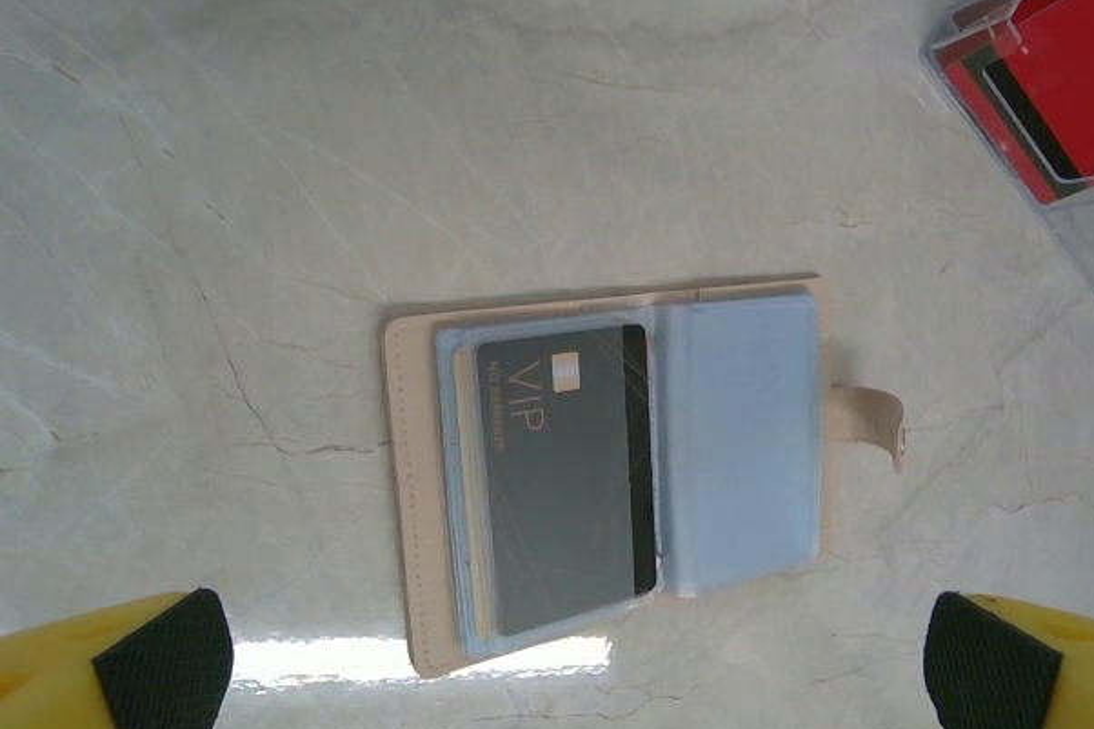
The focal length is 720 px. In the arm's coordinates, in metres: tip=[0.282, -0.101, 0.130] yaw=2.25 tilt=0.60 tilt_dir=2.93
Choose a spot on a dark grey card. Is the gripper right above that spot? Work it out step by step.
Dark grey card: at (562, 477)
Where the gripper would land: (373, 460)
Offset right in the picture ≈ 0.051 m
Offset up in the picture ≈ -0.008 m
Picture right, in the arm's axes = (cos(yaw), sin(yaw)) = (cos(2.25), sin(2.25)) = (-0.628, 0.778)
Picture up, in the arm's axes = (-sin(yaw), cos(yaw)) = (-0.778, -0.628)
Move = offset right × picture right + offset up × picture up = 0.051 × (-0.628, 0.778) + (-0.008) × (-0.778, -0.628) = (-0.026, 0.045) m
Target = tip + move = (0.282, -0.101) + (-0.026, 0.045) = (0.256, -0.056) m
Length of the move = √((-0.026)² + 0.045²) = 0.052 m
Lined up (within 0.02 m)? 0.052 ≥ 0.02, so no
